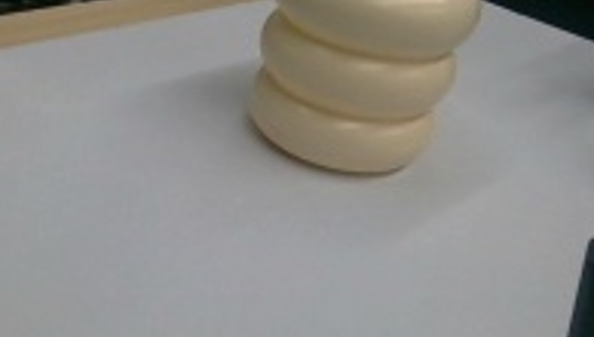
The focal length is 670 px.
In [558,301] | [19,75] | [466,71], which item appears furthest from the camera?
[466,71]

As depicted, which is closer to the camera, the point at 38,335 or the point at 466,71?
the point at 38,335

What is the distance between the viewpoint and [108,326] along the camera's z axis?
0.231 m

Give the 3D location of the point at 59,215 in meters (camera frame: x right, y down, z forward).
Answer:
(-0.103, 0.020, 0.276)

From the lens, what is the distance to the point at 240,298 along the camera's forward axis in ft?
0.858

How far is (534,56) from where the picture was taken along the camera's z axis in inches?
23.27

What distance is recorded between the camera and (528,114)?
19.15 inches

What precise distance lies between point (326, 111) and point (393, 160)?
47 mm

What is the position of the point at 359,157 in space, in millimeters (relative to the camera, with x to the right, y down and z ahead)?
(30, -5, 350)

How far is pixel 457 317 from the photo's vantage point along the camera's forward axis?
286 mm

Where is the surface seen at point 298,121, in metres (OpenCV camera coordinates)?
(-0.001, -0.024, 0.346)

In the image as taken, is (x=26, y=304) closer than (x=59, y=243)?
Yes

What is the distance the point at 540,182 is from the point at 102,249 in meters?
0.259

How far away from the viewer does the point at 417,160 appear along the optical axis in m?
0.394

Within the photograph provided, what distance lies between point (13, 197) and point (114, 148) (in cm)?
6.5

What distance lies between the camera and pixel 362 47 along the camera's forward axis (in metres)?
0.321

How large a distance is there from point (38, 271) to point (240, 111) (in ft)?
0.587

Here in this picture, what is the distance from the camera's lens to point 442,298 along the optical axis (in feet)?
0.965

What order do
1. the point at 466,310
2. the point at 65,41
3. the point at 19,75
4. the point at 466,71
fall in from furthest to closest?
the point at 466,71 → the point at 65,41 → the point at 19,75 → the point at 466,310

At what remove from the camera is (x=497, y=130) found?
1.487 feet

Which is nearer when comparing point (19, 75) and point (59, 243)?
point (59, 243)

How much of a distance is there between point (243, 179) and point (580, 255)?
0.549 ft

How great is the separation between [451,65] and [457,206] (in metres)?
0.072
